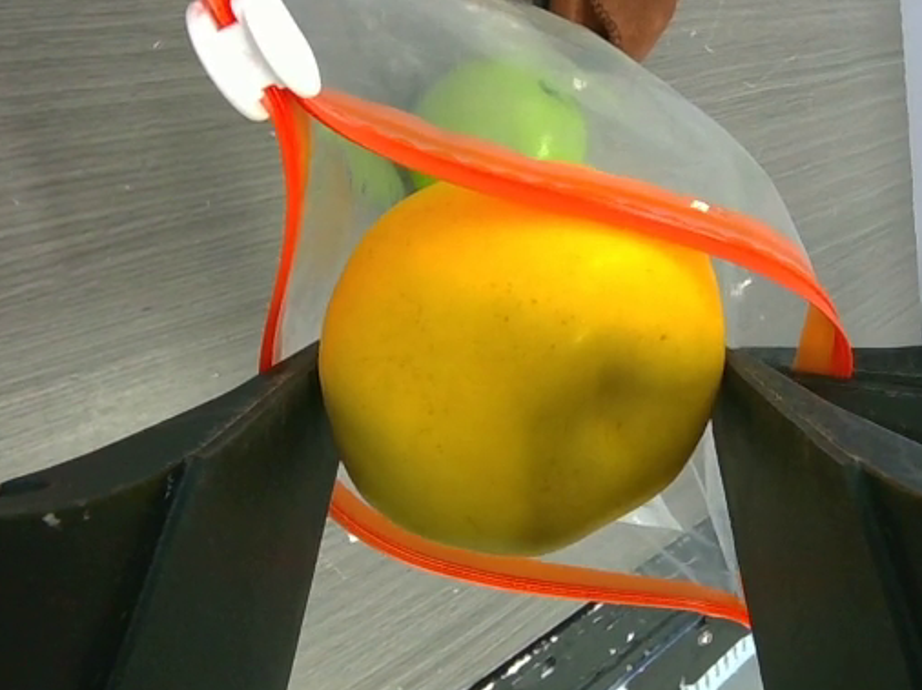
- What is the distance that the fingertips are from the yellow fruit (centimetres)? Digits only.
= 3.4
